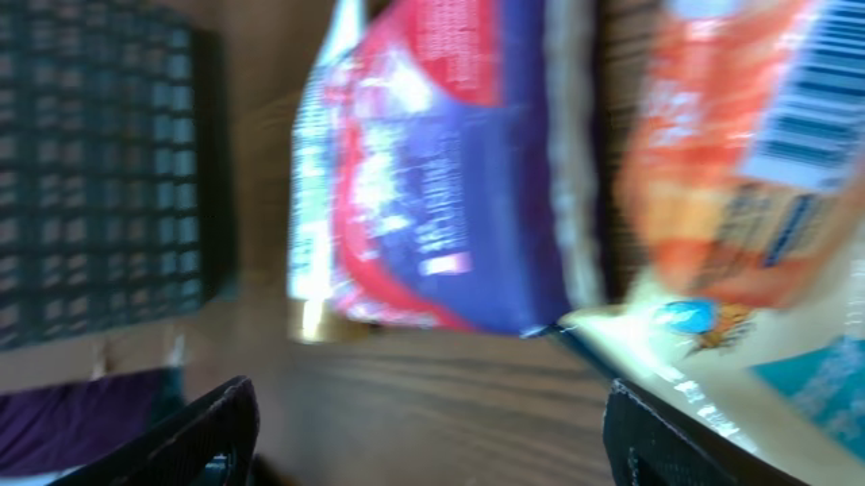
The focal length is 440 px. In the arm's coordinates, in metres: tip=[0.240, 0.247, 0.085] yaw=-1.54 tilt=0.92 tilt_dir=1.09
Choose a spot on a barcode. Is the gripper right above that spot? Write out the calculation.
Barcode: pixel (803, 155)
Where the gripper would land: (570, 354)
Gap right in the image ≈ 0.058 m
Gap up in the image ≈ 0.049 m
Image right, in the arm's axes = (cos(yaw), sin(yaw)) = (cos(-1.54), sin(-1.54)) = (0.031, -1.000)
Image up, in the arm's axes = (-sin(yaw), cos(yaw)) = (1.000, 0.031)
Move = gap right × image right + gap up × image up = 0.058 × (0.031, -1.000) + 0.049 × (1.000, 0.031) = (0.051, -0.056) m
Goal = tip + move = (0.240, 0.247) + (0.051, -0.056) = (0.291, 0.191) m
Distance to move = √(0.051² + (-0.056)²) = 0.076 m
Lined up (within 0.02 m)? 0.076 ≥ 0.02, so no
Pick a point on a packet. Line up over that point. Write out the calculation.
Packet: pixel (442, 176)
Where the gripper would land: (570, 354)
Gap right in the image ≈ -0.036 m
Gap up in the image ≈ 0.055 m
Image right, in the arm's axes = (cos(yaw), sin(yaw)) = (cos(-1.54), sin(-1.54)) = (0.031, -1.000)
Image up, in the arm's axes = (-sin(yaw), cos(yaw)) = (1.000, 0.031)
Move = gap right × image right + gap up × image up = -0.036 × (0.031, -1.000) + 0.055 × (1.000, 0.031) = (0.054, 0.038) m
Goal = tip + move = (0.240, 0.247) + (0.054, 0.038) = (0.294, 0.285) m
Distance to move = √(0.054² + 0.038²) = 0.066 m
Lined up before moving (within 0.02 m)? 0.066 ≥ 0.02, so no
